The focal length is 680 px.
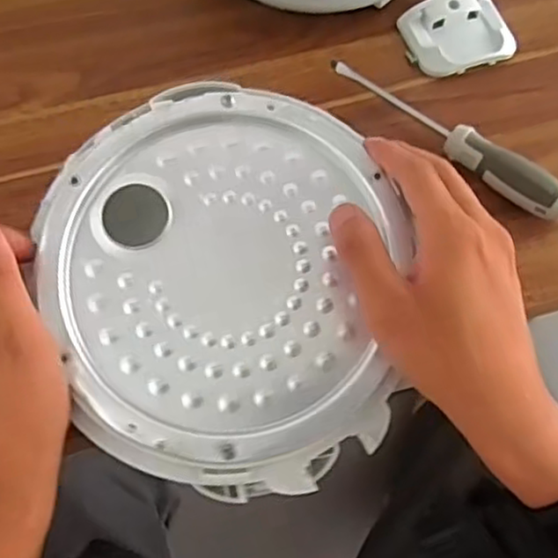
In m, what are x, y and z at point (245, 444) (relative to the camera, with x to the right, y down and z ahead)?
(-0.015, 0.076, 0.316)

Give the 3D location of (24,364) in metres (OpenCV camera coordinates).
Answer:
(-0.110, 0.037, 0.298)

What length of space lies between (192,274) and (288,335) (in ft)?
0.188

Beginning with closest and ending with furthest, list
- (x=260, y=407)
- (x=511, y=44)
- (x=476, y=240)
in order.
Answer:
(x=476, y=240) → (x=260, y=407) → (x=511, y=44)

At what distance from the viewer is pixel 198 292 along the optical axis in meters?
0.339

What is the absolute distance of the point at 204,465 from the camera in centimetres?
32.0

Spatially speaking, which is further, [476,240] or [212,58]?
[212,58]

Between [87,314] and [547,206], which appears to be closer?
[87,314]

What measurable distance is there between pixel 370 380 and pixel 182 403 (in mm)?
90

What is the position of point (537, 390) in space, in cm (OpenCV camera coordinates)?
(11.3, 4.9, 29.5)

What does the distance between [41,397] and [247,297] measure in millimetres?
104

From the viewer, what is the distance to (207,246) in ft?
1.128

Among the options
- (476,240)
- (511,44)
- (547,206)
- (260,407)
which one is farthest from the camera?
(511,44)

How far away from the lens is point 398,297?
294mm

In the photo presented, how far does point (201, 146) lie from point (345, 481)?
0.955 m

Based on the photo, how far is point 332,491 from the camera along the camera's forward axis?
1190 mm

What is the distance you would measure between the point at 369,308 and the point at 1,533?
186mm

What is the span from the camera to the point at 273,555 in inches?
45.26

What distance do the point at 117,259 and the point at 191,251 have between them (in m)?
0.037

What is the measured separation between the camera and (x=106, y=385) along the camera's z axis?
1.062 feet

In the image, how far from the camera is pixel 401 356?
11.62 inches

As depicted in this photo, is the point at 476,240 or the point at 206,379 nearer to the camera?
the point at 476,240

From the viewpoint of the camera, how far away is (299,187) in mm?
350
